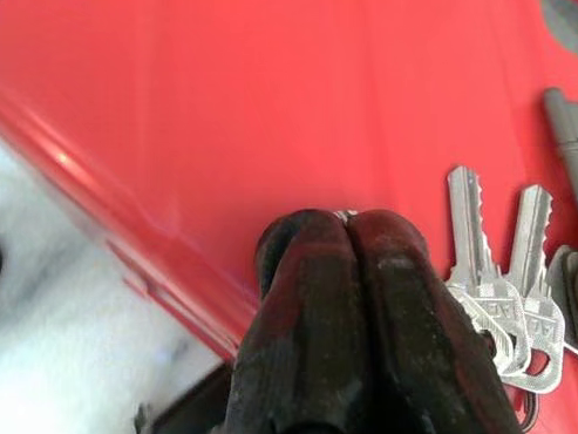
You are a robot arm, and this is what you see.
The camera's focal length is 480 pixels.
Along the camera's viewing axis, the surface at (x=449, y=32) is 13.4 centimetres out.
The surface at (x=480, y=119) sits 12.8 centimetres from the camera.
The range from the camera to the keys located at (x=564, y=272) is 11.6 centimetres.
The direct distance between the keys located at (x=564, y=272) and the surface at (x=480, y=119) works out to 4.6 centimetres.
